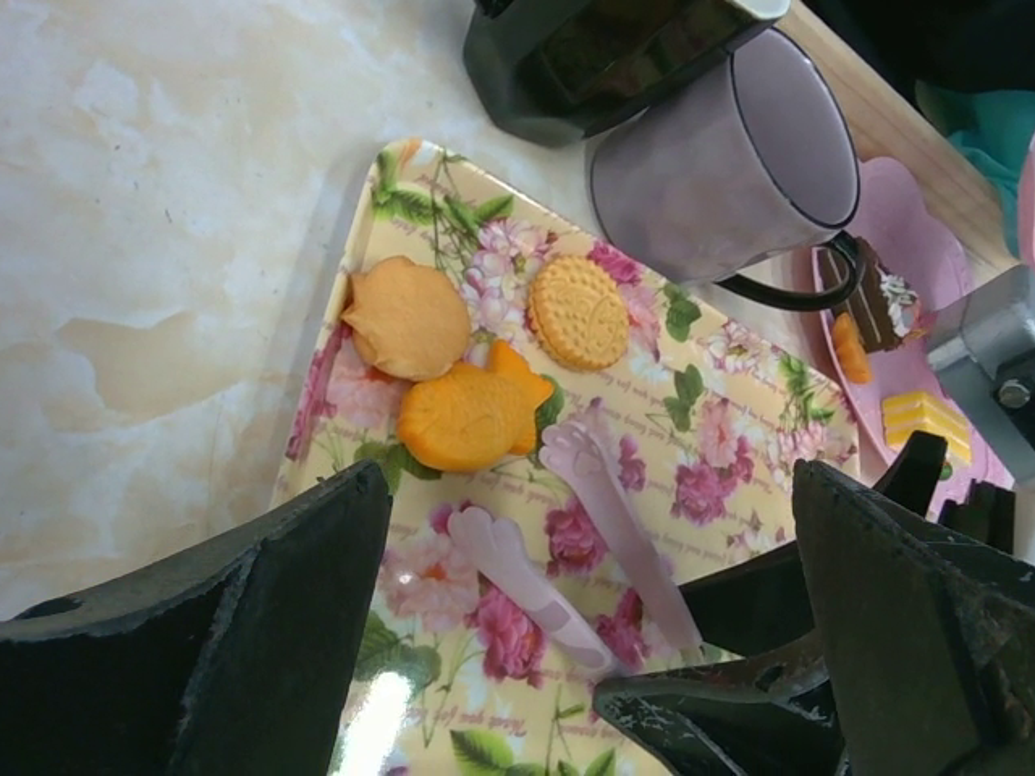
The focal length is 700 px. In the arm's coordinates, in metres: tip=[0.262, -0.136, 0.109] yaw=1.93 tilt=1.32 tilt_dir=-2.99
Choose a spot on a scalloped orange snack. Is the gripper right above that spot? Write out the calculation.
Scalloped orange snack: pixel (464, 424)
Where the gripper would land: (393, 537)
Offset right in the image ≈ 0.010 m
Offset up in the image ≈ 0.035 m
Image right, in the arm's axes = (cos(yaw), sin(yaw)) = (cos(1.93), sin(1.93)) = (-0.352, 0.936)
Image up, in the arm's axes = (-sin(yaw), cos(yaw)) = (-0.936, -0.352)
Move = offset right * image right + offset up * image up = 0.010 * (-0.352, 0.936) + 0.035 * (-0.936, -0.352) = (-0.036, -0.003) m
New position = tip + move = (0.262, -0.136) + (-0.036, -0.003) = (0.226, -0.139) m
Length of the move = sqrt((-0.036)^2 + (-0.003)^2) = 0.036 m
Lined up (within 0.02 m)? 0.036 >= 0.02, so no
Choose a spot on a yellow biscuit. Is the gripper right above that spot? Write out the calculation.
Yellow biscuit: pixel (579, 316)
Where the gripper would land: (393, 537)
Offset right in the image ≈ 0.060 m
Offset up in the image ≈ 0.092 m
Image right, in the arm's axes = (cos(yaw), sin(yaw)) = (cos(1.93), sin(1.93)) = (-0.352, 0.936)
Image up, in the arm's axes = (-sin(yaw), cos(yaw)) = (-0.936, -0.352)
Move = offset right * image right + offset up * image up = 0.060 * (-0.352, 0.936) + 0.092 * (-0.936, -0.352) = (-0.107, 0.024) m
New position = tip + move = (0.262, -0.136) + (-0.107, 0.024) = (0.155, -0.112) m
Length of the move = sqrt((-0.107)^2 + 0.024^2) = 0.110 m
Lined up (within 0.02 m)? 0.110 >= 0.02, so no
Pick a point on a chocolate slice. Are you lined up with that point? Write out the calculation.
Chocolate slice: pixel (883, 303)
Where the gripper would land: (393, 537)
Offset right in the image ≈ 0.272 m
Offset up in the image ≈ 0.162 m
Image right, in the arm's axes = (cos(yaw), sin(yaw)) = (cos(1.93), sin(1.93)) = (-0.352, 0.936)
Image up, in the arm's axes = (-sin(yaw), cos(yaw)) = (-0.936, -0.352)
Move = offset right * image right + offset up * image up = 0.272 * (-0.352, 0.936) + 0.162 * (-0.936, -0.352) = (-0.247, 0.198) m
New position = tip + move = (0.262, -0.136) + (-0.247, 0.198) = (0.015, 0.062) m
Length of the move = sqrt((-0.247)^2 + 0.198^2) = 0.317 m
Lined up (within 0.02 m)? 0.317 >= 0.02, so no
